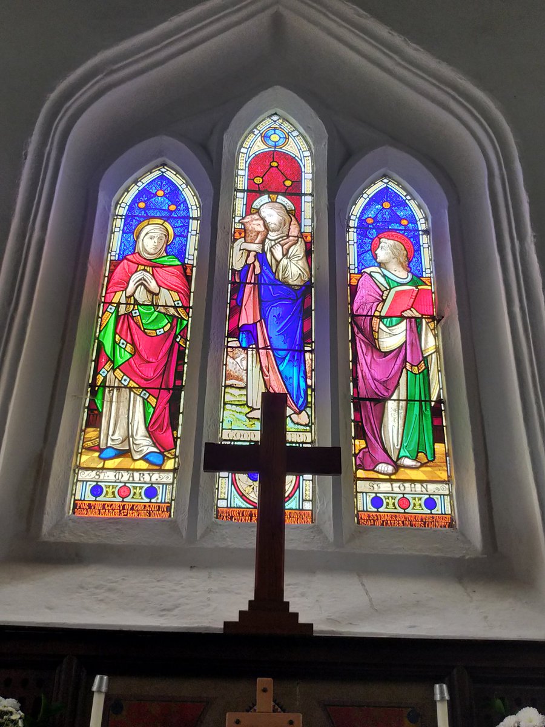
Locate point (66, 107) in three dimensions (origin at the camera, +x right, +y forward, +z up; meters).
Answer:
(-1.21, 4.56, 1.51)

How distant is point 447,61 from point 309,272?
5.22ft

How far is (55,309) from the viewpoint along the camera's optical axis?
4352mm

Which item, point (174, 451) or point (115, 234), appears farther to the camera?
point (115, 234)

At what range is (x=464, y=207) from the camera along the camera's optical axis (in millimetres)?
4918

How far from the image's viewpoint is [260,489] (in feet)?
10.3

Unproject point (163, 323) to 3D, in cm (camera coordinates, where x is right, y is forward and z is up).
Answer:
(-66, 465, 24)

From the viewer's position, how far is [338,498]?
399 centimetres

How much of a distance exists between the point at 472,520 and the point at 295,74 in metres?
3.29

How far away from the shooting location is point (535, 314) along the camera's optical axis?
4031 mm

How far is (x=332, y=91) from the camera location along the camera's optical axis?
537 cm

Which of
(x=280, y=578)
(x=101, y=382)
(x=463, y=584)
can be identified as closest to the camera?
(x=280, y=578)

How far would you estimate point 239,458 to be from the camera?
3.17 meters

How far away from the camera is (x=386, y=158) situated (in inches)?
208

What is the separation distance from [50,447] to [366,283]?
214cm

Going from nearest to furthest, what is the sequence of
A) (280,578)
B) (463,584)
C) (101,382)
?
(280,578) < (463,584) < (101,382)

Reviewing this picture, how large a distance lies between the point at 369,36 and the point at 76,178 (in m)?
2.10

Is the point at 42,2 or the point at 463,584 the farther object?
the point at 42,2

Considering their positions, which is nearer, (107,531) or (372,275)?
(107,531)

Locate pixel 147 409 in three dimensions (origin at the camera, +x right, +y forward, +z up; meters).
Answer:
(-0.70, 4.34, -0.26)

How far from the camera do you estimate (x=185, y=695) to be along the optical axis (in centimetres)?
293

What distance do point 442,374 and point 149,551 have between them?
77.3 inches

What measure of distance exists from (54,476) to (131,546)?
0.56 m
